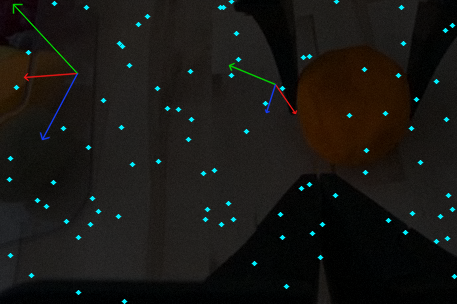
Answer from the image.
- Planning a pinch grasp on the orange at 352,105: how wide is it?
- approximately 2.6 inches
